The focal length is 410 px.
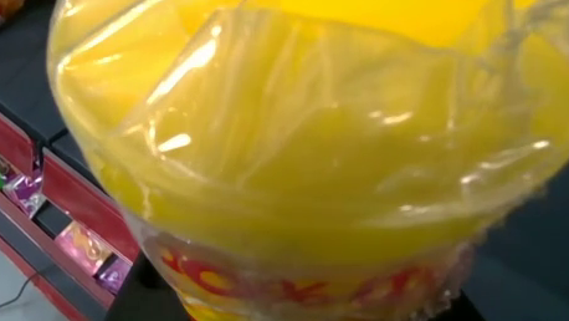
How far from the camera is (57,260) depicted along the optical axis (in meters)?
0.704

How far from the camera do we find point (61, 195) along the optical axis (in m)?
0.320

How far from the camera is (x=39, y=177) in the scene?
1.103ft

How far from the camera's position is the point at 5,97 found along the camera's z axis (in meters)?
0.363

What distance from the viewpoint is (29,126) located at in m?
0.343

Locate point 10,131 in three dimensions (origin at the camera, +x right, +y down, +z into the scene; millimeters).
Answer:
(-246, -26, 344)

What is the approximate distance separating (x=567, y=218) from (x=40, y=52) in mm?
508

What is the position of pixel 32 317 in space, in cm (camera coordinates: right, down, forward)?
(-70.6, 44.2, 105.5)

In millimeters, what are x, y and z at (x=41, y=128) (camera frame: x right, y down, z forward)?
(-215, -28, 342)

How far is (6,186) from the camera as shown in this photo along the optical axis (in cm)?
75.0

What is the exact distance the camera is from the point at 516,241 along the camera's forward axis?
0.326 m

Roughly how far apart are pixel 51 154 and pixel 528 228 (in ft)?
1.273

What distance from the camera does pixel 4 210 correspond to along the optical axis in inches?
29.77

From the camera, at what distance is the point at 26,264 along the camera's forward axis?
3.518 feet
